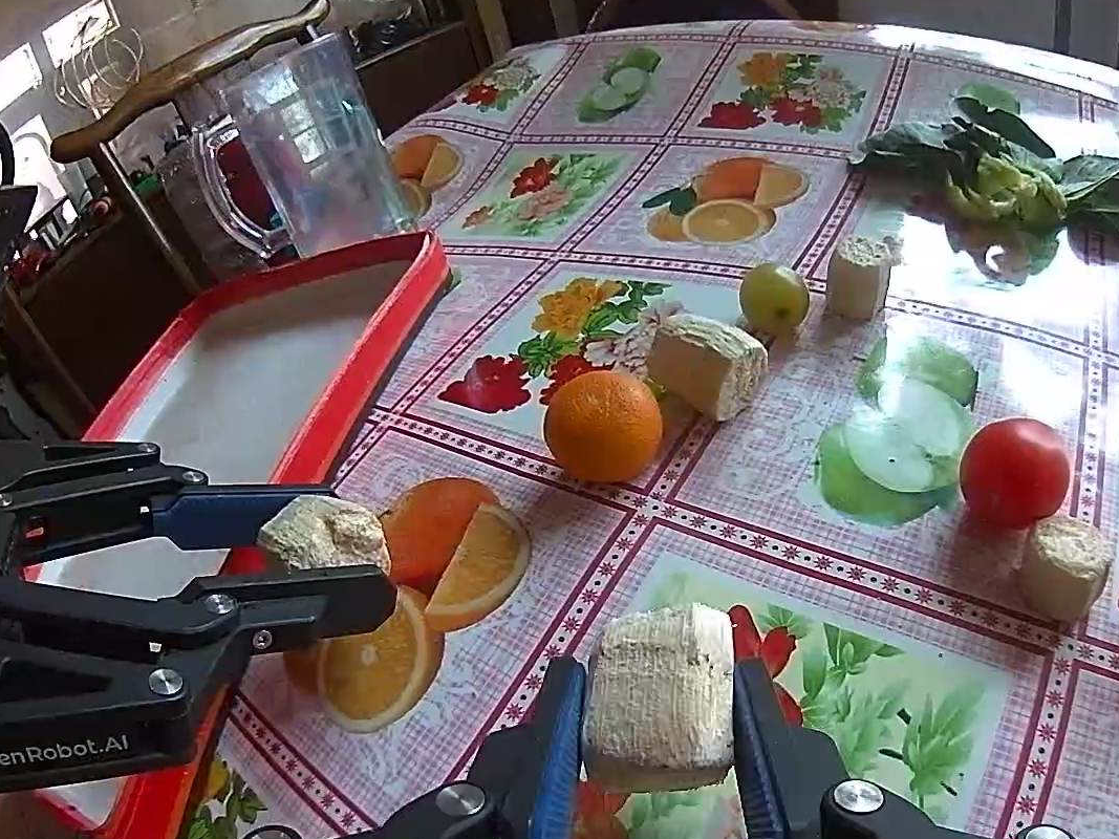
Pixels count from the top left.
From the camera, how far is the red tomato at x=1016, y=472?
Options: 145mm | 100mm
145mm
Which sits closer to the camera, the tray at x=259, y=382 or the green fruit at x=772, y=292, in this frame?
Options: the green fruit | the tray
the green fruit
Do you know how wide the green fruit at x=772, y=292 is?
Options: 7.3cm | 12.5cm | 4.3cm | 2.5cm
2.5cm
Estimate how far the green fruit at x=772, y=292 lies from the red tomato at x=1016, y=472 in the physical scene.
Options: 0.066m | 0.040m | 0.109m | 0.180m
0.109m
